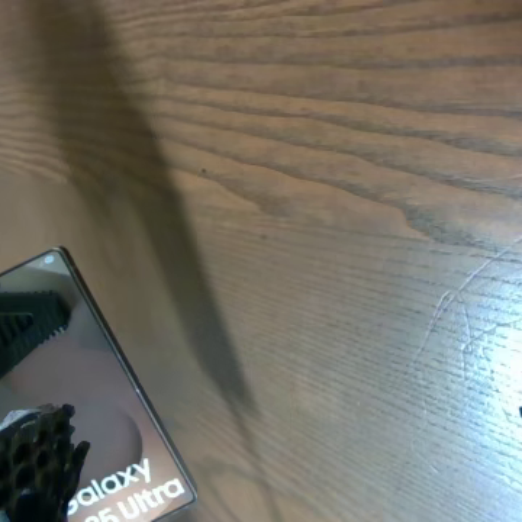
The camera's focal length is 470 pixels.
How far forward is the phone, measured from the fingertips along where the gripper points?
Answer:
approx. 13.2 centimeters
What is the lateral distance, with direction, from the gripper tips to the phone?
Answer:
11.4 centimeters to the left
